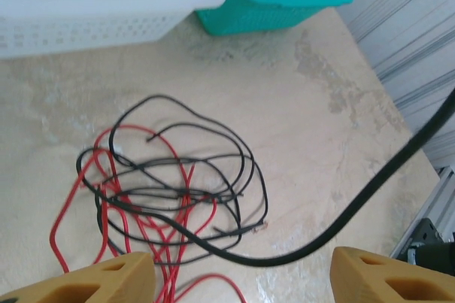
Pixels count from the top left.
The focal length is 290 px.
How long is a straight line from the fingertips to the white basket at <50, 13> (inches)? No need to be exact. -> approximately 8 inches
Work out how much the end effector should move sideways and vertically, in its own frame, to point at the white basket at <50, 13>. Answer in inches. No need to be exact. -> 5 inches left, then 3 inches up
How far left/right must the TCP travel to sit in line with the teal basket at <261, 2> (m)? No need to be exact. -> 0.02 meters right
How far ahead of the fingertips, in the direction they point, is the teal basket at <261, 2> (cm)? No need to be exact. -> approximately 29 centimeters
